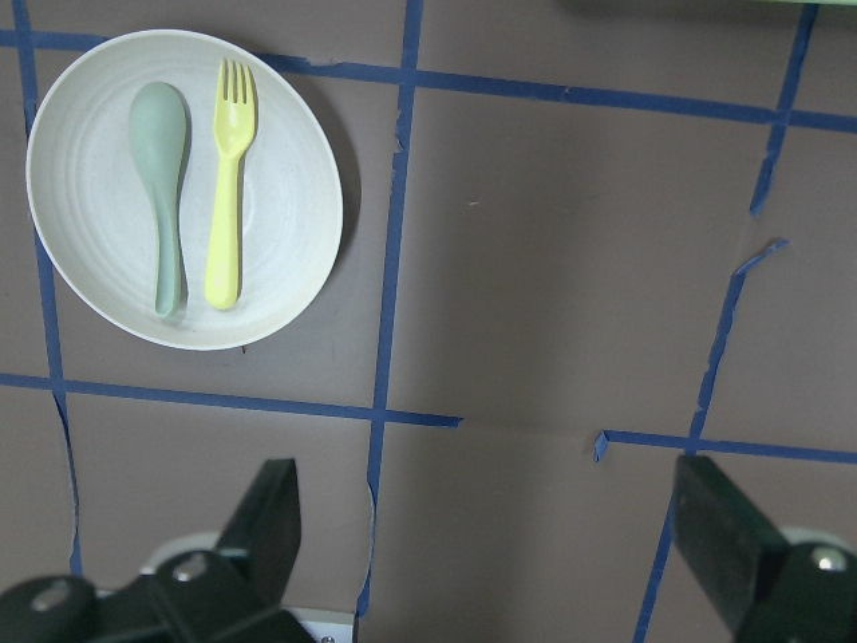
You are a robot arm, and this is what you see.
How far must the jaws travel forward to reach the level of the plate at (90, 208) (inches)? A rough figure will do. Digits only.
11
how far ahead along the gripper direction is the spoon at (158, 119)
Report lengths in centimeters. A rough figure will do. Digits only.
27
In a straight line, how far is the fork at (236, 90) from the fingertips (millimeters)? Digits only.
322
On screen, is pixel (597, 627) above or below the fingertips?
Below
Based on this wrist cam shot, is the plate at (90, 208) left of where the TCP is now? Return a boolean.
True
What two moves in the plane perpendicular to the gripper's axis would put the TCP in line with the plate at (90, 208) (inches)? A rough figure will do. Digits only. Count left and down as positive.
[10, -2]
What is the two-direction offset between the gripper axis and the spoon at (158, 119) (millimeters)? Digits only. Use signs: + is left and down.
[197, -113]
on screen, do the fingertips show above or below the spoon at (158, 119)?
Below
